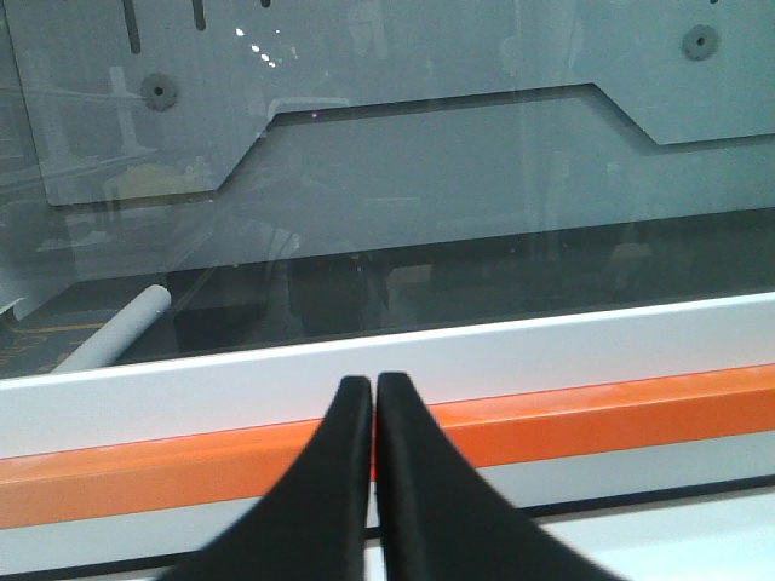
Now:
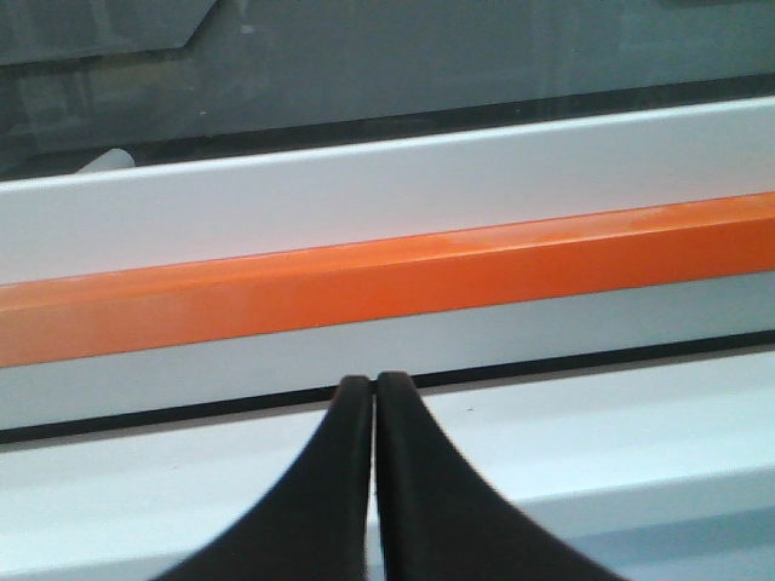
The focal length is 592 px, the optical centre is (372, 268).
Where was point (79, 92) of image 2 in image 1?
[119, 224]
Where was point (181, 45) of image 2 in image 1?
[214, 188]
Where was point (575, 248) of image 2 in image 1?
[544, 422]
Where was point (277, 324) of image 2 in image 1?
hidden
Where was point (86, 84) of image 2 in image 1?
[126, 217]
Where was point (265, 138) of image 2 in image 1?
[284, 266]
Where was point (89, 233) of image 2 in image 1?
[172, 403]
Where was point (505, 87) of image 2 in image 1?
[501, 223]
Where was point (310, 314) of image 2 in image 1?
hidden
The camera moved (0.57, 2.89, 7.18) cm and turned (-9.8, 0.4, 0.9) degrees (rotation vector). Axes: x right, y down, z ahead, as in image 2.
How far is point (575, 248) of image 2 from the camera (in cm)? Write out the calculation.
In image 1: (544, 422)
Lens distortion: small
With the camera's turn undone = (544, 422) rotated by (9.8, -0.4, -0.9) degrees = (536, 315)
Shift in y = 315 - 248 = 67 px
Pixels from centre = 315 - 268 = 47 px
Depth = (focal length * move down - pixels from centre * move ahead) / shift = (592 * 2.89 - 47 * 7.18) / 67 = (1710.88 - 337.46) / 67 = 1373.42 / 67 = 20.5 cm
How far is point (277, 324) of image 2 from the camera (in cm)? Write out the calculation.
In image 1: hidden, so can't triangulate
Depth ~ 20.7 cm
